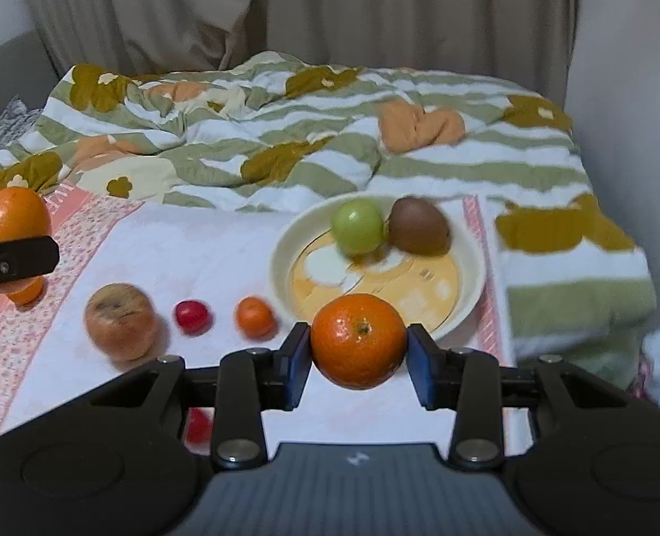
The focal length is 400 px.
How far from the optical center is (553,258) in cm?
51.5

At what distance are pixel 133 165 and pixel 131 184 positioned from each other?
52 mm

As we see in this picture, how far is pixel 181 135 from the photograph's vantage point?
39.88 inches

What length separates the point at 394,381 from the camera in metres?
0.320

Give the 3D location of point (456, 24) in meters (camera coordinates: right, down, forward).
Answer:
(0.433, -0.845, 1.182)

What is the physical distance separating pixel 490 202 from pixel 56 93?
1321 mm

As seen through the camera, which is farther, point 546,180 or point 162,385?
point 546,180

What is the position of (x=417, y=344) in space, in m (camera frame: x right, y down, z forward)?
(0.026, 0.024, 0.122)

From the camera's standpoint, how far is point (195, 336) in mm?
366

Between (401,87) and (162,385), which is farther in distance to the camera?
(401,87)

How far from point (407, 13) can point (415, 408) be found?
1326mm

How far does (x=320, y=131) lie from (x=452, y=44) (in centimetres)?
71.6

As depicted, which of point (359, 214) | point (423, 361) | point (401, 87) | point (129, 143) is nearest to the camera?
point (423, 361)

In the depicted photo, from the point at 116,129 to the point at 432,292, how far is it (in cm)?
104.7

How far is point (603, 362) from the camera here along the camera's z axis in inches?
21.16

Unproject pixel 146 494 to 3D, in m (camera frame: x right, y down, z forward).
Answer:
(-0.026, 0.032, 0.046)

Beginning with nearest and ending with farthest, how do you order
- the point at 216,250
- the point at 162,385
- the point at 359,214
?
the point at 162,385 < the point at 359,214 < the point at 216,250

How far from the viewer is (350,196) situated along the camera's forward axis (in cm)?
43.5

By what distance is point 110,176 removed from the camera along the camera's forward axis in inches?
33.80

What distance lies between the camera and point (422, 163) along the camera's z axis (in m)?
0.854

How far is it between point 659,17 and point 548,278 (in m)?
0.674

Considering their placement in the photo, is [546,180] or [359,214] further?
[546,180]

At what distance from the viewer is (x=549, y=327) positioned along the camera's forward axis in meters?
0.494
